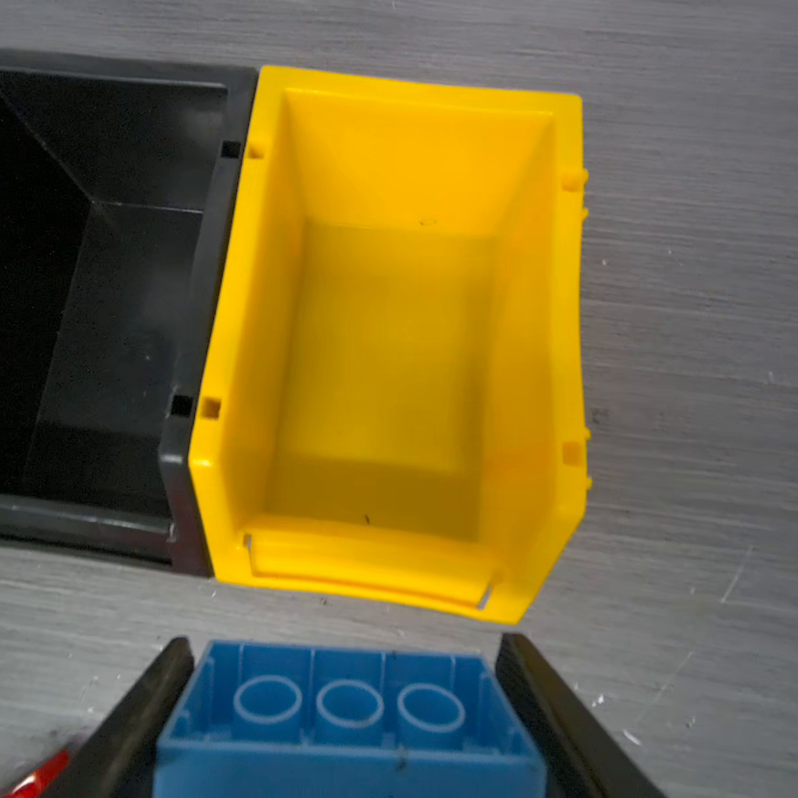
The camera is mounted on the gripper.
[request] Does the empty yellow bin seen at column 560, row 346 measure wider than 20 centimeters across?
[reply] Nope.
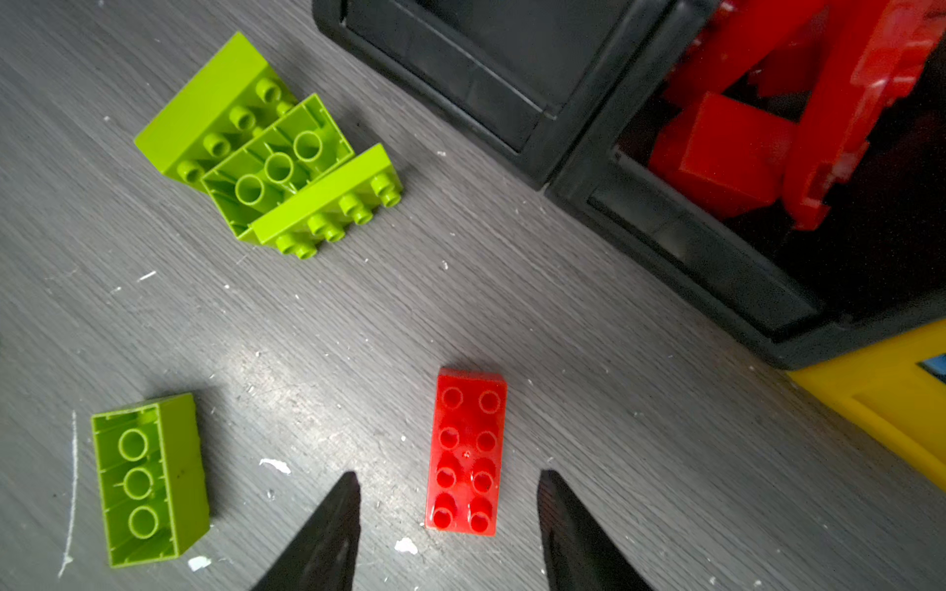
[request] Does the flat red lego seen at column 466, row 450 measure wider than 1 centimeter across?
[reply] Yep.
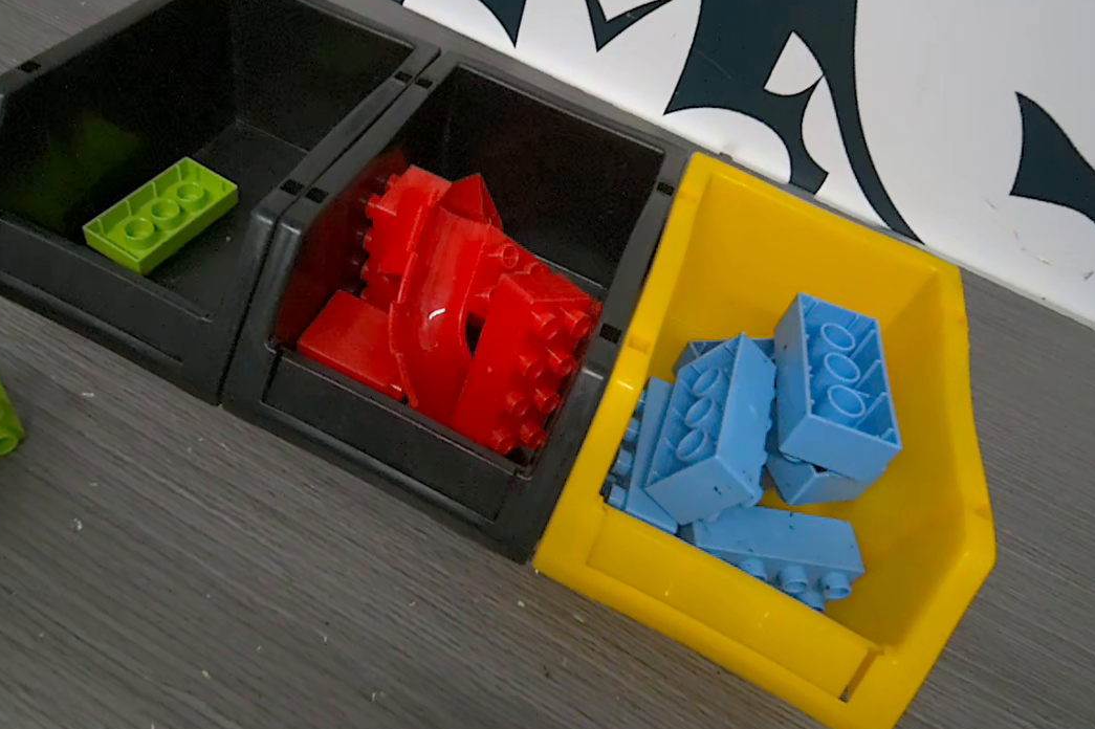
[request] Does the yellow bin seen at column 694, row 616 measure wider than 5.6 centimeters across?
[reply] Yep.
